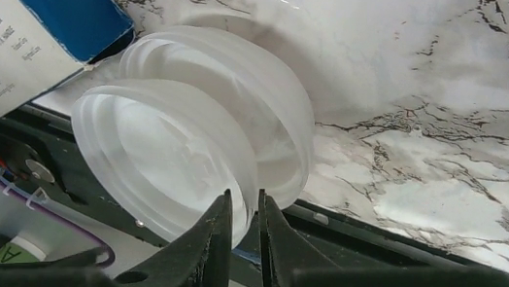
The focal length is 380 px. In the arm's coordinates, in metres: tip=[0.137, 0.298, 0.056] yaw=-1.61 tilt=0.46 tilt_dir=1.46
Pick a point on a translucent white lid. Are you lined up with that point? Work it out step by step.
Translucent white lid: pixel (156, 155)
Spot straight below the gripper: (254, 186)
Offset right in the picture ≈ -0.054 m
Offset up in the picture ≈ -0.010 m (measured in the arm's xy plane; from this camera angle, the point appears above the landing spot)
Picture right, in the arm's axes = (cos(yaw), sin(yaw)) = (cos(-1.61), sin(-1.61)) = (-0.039, -0.999)
Picture up, in the arm's axes = (-sin(yaw), cos(yaw)) = (0.999, -0.039)
Move = offset right · picture right + offset up · picture up = -0.054 · (-0.039, -0.999) + (-0.010) · (0.999, -0.039) = (-0.008, 0.054) m
New position = tip + move = (0.137, 0.298) + (-0.008, 0.054) = (0.129, 0.352) m
Length of the move = √((-0.008)² + 0.054²) = 0.055 m
Lined up (within 0.02 m)? 0.055 ≥ 0.02, so no
